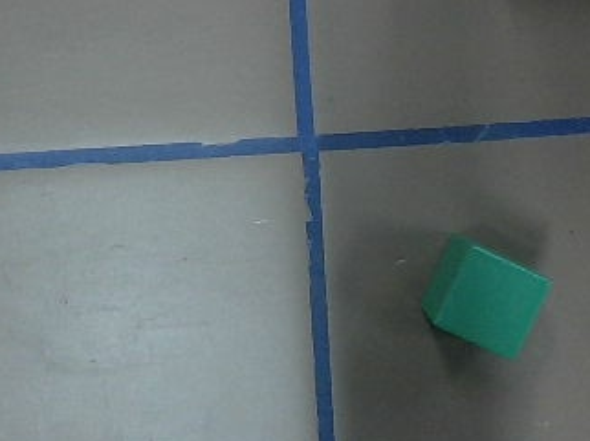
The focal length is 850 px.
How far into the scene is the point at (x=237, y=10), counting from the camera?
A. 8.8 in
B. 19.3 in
B
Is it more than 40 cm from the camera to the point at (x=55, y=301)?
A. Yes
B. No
A
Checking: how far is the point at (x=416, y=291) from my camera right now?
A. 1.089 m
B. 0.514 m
B
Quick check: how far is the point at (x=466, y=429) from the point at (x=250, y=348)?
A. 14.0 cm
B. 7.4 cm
A
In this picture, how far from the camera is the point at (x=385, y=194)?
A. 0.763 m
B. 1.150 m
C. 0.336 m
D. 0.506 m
D
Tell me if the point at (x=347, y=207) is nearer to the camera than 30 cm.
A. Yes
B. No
B
